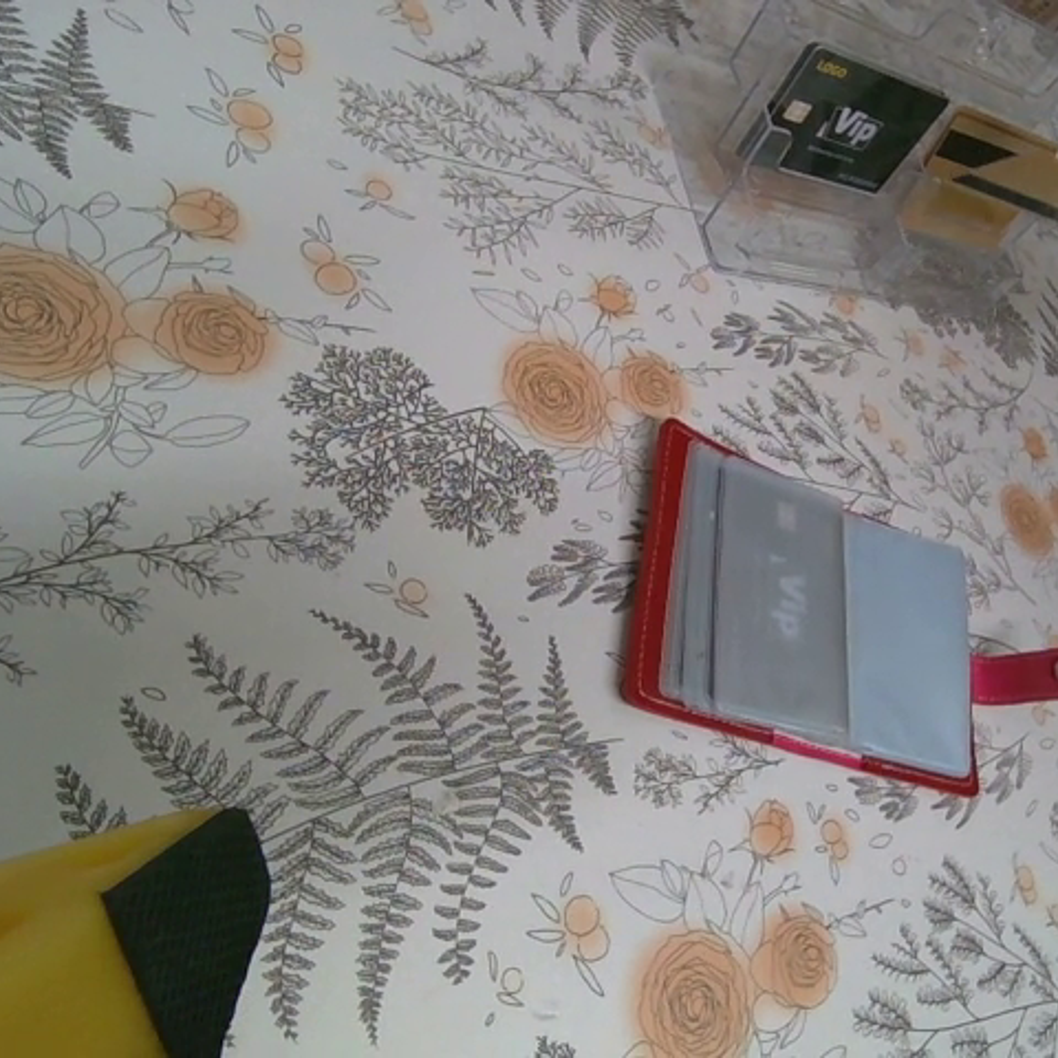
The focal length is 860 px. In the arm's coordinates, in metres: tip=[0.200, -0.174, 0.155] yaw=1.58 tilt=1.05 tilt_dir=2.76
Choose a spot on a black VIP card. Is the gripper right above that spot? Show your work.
Black VIP card: at (856, 120)
Where the gripper would land: (337, 917)
Error right in the picture ~ 0.149 m
Error up in the picture ~ 0.313 m
Picture right, in the arm's axes = (cos(yaw), sin(yaw)) = (cos(1.58), sin(1.58)) = (-0.009, 1.000)
Picture up, in the arm's axes = (-sin(yaw), cos(yaw)) = (-1.000, -0.009)
Move = error right * picture right + error up * picture up = 0.149 * (-0.009, 1.000) + 0.313 * (-1.000, -0.009) = (-0.314, 0.146) m
Goal = tip + move = (0.200, -0.174) + (-0.314, 0.146) = (-0.114, -0.028) m
Length of the move = sqrt((-0.314)**2 + 0.146**2) = 0.346 m
Lined up (within 0.02 m)? 0.346 >= 0.02, so no
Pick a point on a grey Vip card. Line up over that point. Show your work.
Grey Vip card: at (781, 627)
Where the gripper would land: (337, 917)
Error right in the picture ~ 0.131 m
Error up in the picture ~ 0.095 m
Picture right, in the arm's axes = (cos(yaw), sin(yaw)) = (cos(1.58), sin(1.58)) = (-0.009, 1.000)
Picture up, in the arm's axes = (-sin(yaw), cos(yaw)) = (-1.000, -0.009)
Move = error right * picture right + error up * picture up = 0.131 * (-0.009, 1.000) + 0.095 * (-1.000, -0.009) = (-0.096, 0.130) m
Goal = tip + move = (0.200, -0.174) + (-0.096, 0.130) = (0.104, -0.044) m
Length of the move = sqrt((-0.096)**2 + 0.130**2) = 0.162 m
Lined up before moving (within 0.02 m)? 0.162 >= 0.02, so no
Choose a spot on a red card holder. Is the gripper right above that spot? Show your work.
Red card holder: at (1056, 673)
Where the gripper would land: (337, 917)
Error right in the picture ~ 0.256 m
Error up in the picture ~ 0.094 m
Picture right, in the arm's axes = (cos(yaw), sin(yaw)) = (cos(1.58), sin(1.58)) = (-0.009, 1.000)
Picture up, in the arm's axes = (-sin(yaw), cos(yaw)) = (-1.000, -0.009)
Move = error right * picture right + error up * picture up = 0.256 * (-0.009, 1.000) + 0.094 * (-1.000, -0.009) = (-0.096, 0.255) m
Goal = tip + move = (0.200, -0.174) + (-0.096, 0.255) = (0.104, 0.081) m
Length of the move = sqrt((-0.096)**2 + 0.255**2) = 0.272 m
Lined up (within 0.02 m)? 0.272 >= 0.02, so no
